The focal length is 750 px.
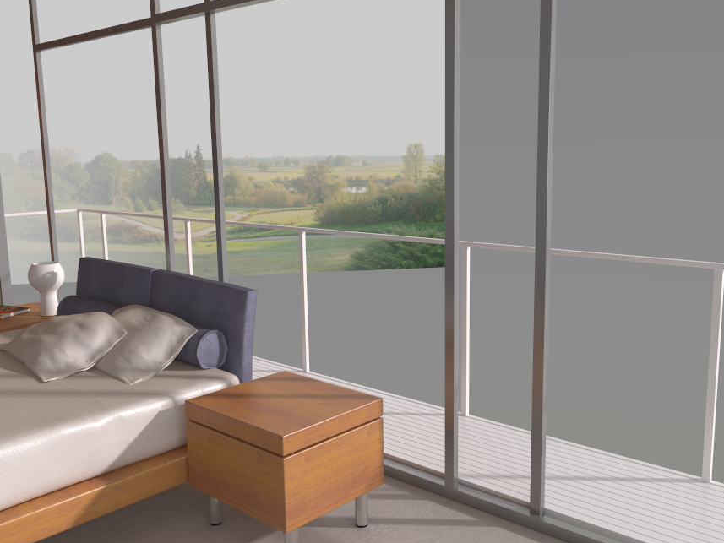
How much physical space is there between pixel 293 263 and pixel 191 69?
6.67 metres

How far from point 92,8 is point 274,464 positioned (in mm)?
22284

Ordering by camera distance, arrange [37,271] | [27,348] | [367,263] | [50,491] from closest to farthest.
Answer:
[50,491] → [27,348] → [37,271] → [367,263]

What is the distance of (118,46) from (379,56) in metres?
7.84

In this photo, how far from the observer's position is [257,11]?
74.2 ft

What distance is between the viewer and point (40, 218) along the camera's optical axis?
22.7 meters

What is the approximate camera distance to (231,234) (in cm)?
2358

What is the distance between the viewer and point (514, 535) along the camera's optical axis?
10.2 ft

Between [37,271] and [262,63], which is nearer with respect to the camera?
[37,271]

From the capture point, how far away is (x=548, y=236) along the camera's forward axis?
2989 mm

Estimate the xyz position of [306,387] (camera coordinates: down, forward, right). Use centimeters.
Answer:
(51, 332, -25)

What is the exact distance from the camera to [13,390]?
11.0 ft

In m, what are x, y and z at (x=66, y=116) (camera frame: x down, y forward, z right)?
(-4.61, 22.38, -8.81)

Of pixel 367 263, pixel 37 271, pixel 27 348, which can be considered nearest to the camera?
pixel 27 348

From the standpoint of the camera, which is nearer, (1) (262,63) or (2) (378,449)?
(2) (378,449)

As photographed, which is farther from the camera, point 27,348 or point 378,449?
point 27,348

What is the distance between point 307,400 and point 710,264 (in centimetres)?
185

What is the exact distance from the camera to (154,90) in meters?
22.6

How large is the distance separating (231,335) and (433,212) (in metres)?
21.0

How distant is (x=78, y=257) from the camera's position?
23.1 metres

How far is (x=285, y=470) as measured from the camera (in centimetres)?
278

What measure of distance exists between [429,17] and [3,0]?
12.5 metres

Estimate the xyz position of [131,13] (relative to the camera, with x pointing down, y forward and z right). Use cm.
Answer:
(-760, 2217, -681)
